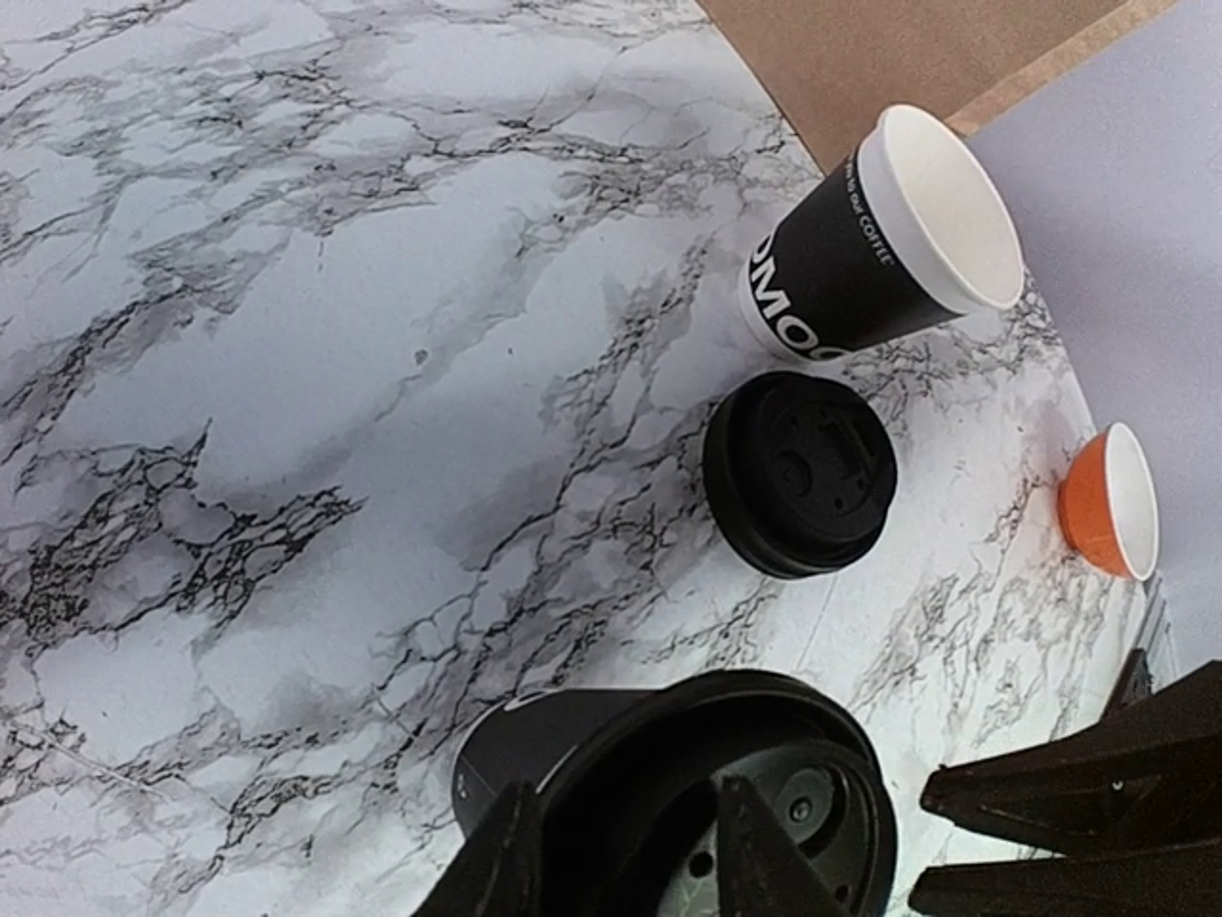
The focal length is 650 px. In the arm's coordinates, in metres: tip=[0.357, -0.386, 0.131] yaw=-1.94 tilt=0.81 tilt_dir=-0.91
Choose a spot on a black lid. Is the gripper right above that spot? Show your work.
Black lid: pixel (799, 457)
Going straight down, the gripper lands at: (623, 803)
Gap right in the image ≈ 0.128 m
Gap up in the image ≈ 0.094 m
Image right, in the arm's axes = (cos(yaw), sin(yaw)) = (cos(-1.94), sin(-1.94)) = (-0.361, -0.933)
Image up, in the arm's axes = (-sin(yaw), cos(yaw)) = (0.933, -0.361)
Move = gap right · image right + gap up · image up = 0.128 · (-0.361, -0.933) + 0.094 · (0.933, -0.361) = (0.041, -0.153) m
New position = tip + move = (0.357, -0.386) + (0.041, -0.153) = (0.398, -0.539) m
Length of the move = √(0.041² + (-0.153)²) = 0.158 m
Lined up (within 0.02 m)? 0.158 ≥ 0.02, so no
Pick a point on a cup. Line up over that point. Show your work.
Cup: pixel (902, 247)
Going straight down, the gripper lands at: (623, 803)
Gap right in the image ≈ 0.123 m
Gap up in the image ≈ 0.153 m
Image right, in the arm's axes = (cos(yaw), sin(yaw)) = (cos(-1.94), sin(-1.94)) = (-0.361, -0.933)
Image up, in the arm's axes = (-sin(yaw), cos(yaw)) = (0.933, -0.361)
Move = gap right · image right + gap up · image up = 0.123 · (-0.361, -0.933) + 0.153 · (0.933, -0.361) = (0.098, -0.170) m
New position = tip + move = (0.357, -0.386) + (0.098, -0.170) = (0.455, -0.556) m
Length of the move = √(0.098² + (-0.170)²) = 0.196 m
Lined up to begin with (within 0.02 m)? 0.196 ≥ 0.02, so no
